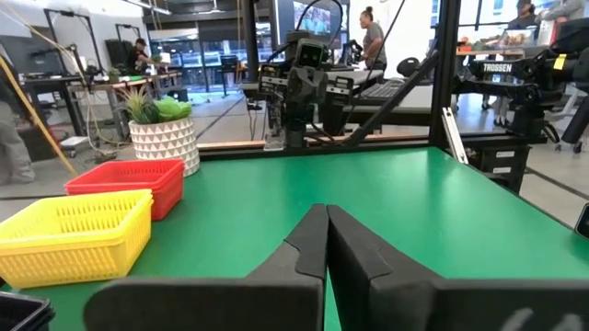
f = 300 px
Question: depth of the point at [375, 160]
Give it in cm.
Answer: 68.6cm

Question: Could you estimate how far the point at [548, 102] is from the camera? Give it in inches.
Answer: 28.3in

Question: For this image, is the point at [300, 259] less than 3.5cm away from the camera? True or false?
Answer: False

